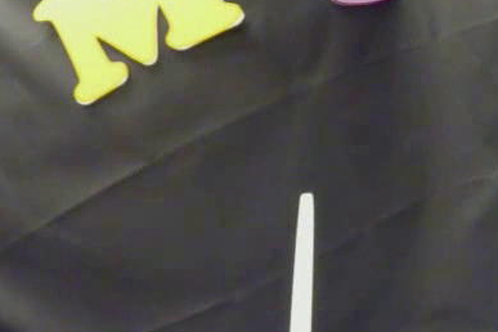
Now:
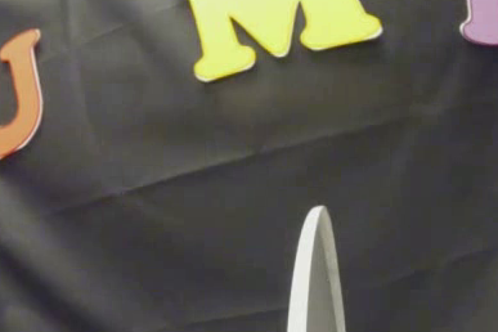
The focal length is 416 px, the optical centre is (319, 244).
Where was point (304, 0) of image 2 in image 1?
[163, 4]
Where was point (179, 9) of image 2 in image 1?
[49, 41]
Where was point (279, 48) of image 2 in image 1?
[148, 56]
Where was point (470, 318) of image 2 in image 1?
[413, 280]
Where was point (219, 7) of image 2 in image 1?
[84, 30]
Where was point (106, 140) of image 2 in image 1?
[15, 179]
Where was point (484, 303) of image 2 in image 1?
[424, 262]
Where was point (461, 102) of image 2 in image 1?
[343, 68]
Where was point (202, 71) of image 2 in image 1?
[82, 95]
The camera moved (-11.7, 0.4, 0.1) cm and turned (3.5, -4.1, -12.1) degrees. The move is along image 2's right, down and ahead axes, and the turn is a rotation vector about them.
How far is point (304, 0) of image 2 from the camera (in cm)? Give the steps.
In image 1: (163, 4)
Lens distortion: too large to triangulate
Estimated depth ≈ 69.2 cm
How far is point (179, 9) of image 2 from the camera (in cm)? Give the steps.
In image 1: (49, 41)
Lens distortion: too large to triangulate
Estimated depth ≈ 68.8 cm
